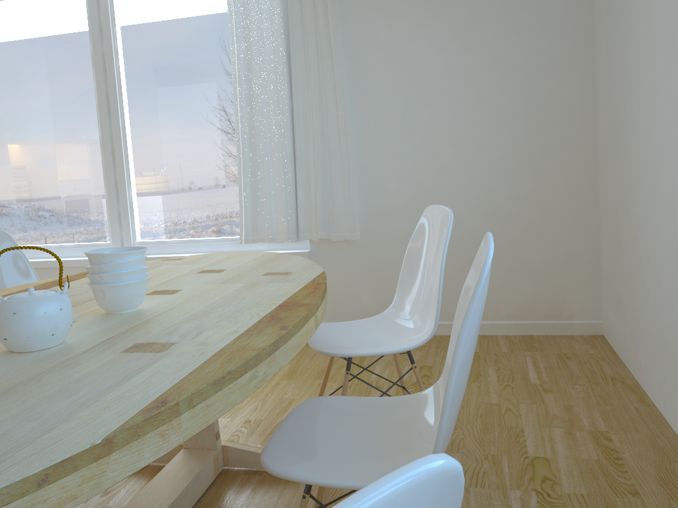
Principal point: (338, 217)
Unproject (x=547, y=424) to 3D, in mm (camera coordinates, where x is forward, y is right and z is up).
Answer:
(2291, 817, -811)

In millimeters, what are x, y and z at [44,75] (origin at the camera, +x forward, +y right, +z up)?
(4095, -2057, 989)

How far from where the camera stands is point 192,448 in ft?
6.82

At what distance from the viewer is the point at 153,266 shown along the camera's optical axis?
7.33 feet

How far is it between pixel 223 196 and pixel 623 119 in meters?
2.42

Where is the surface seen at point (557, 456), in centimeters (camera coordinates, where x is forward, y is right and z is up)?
(205, 76, -84)

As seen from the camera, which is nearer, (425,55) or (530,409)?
(530,409)

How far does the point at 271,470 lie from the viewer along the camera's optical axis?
1139 millimetres

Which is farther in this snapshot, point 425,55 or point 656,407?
point 425,55

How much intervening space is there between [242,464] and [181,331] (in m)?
1.04

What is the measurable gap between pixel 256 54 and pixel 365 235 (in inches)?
50.5

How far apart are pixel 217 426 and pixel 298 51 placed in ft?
7.44

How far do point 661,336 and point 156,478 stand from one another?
1.92 meters

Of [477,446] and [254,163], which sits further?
[254,163]

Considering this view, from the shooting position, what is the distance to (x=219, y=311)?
4.64 feet

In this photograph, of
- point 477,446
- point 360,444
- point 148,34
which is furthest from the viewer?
point 148,34

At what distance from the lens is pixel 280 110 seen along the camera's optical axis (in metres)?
3.55

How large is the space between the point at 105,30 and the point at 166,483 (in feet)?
10.2

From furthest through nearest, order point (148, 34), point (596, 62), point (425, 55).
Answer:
point (148, 34) → point (425, 55) → point (596, 62)

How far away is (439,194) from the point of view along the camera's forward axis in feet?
11.4

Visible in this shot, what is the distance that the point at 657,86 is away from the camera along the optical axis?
7.16ft

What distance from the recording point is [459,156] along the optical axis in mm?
3437

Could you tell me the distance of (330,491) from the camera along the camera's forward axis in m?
1.92
